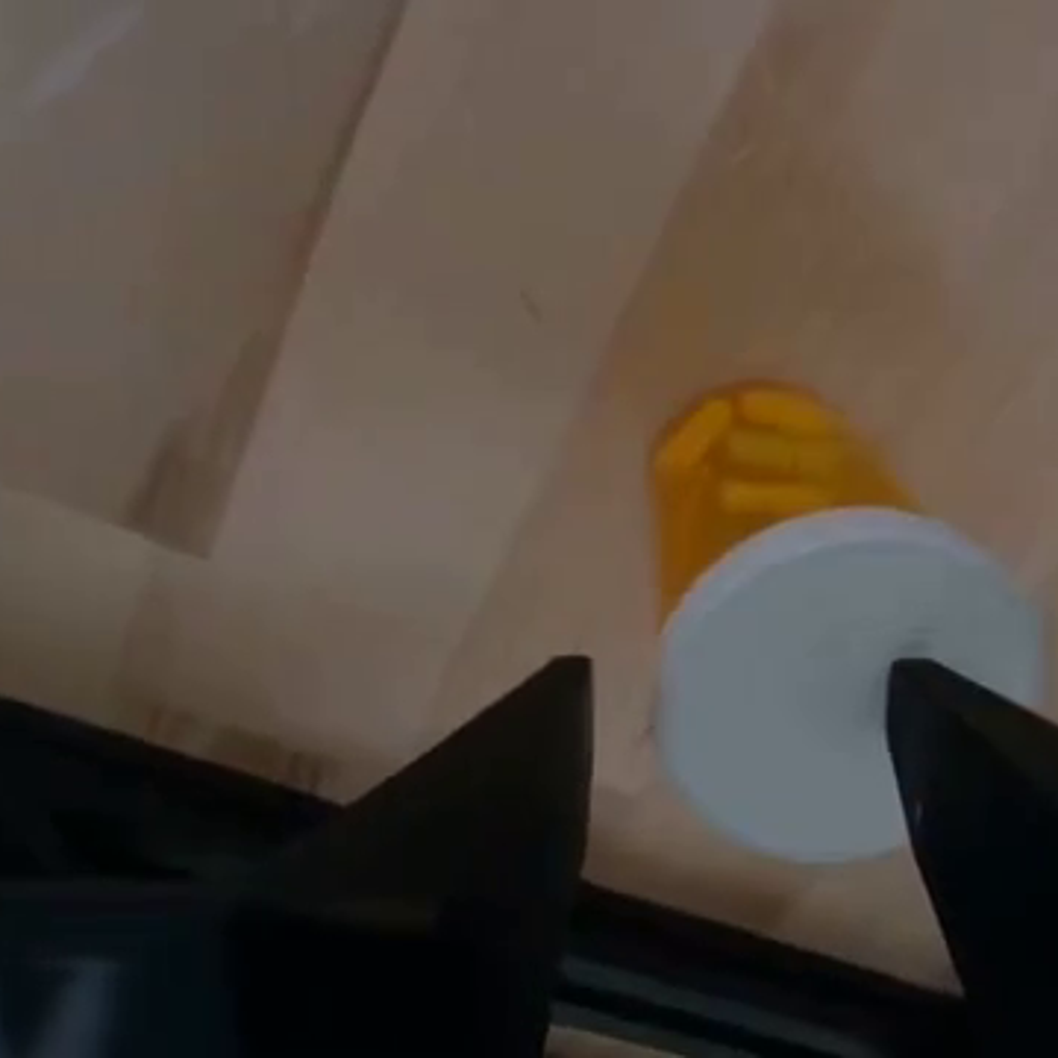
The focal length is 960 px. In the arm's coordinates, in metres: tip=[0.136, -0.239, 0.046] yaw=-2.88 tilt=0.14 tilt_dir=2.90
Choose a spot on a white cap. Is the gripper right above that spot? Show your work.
White cap: pixel (859, 589)
Where the gripper would land: (755, 703)
Gap right in the image ≈ 0.009 m
Gap up in the image ≈ 0.017 m
Image right, in the arm's axes = (cos(yaw), sin(yaw)) = (cos(-2.88), sin(-2.88)) = (-0.966, -0.259)
Image up, in the arm's axes = (-sin(yaw), cos(yaw)) = (0.259, -0.966)
Move = gap right × image right + gap up × image up = 0.009 × (-0.966, -0.259) + 0.017 × (0.259, -0.966) = (-0.004, -0.019) m
Target = tip + move = (0.136, -0.239) + (-0.004, -0.019) = (0.132, -0.258) m
Length of the move = √((-0.004)² + (-0.019)²) = 0.019 m
Lined up (within 0.02 m)? 0.019 < 0.02, so yes
